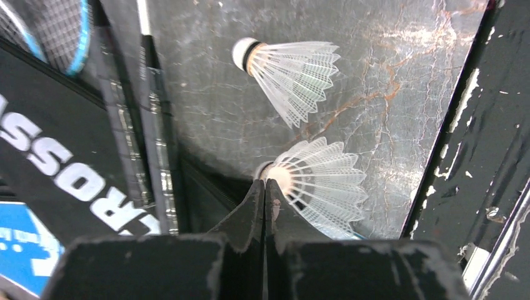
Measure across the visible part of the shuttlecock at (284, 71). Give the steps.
Physical span: about 6.1 cm
Edges: (282, 119), (286, 43)
Span in pixels = sqrt((286 - 282)^2 + (119 - 43)^2) = 76 px
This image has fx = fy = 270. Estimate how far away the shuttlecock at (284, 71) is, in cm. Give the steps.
Distance from the camera = focal length * physical span / span in pixels = 270 * 6.1 / 76 = 21.7 cm
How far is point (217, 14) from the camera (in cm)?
23.1
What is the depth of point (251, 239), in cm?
7.3
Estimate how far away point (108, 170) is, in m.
0.280
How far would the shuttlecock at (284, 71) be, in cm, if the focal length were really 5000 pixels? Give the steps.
Distance from the camera = focal length * physical span / span in pixels = 5000 * 6.1 / 76 = 401.3 cm
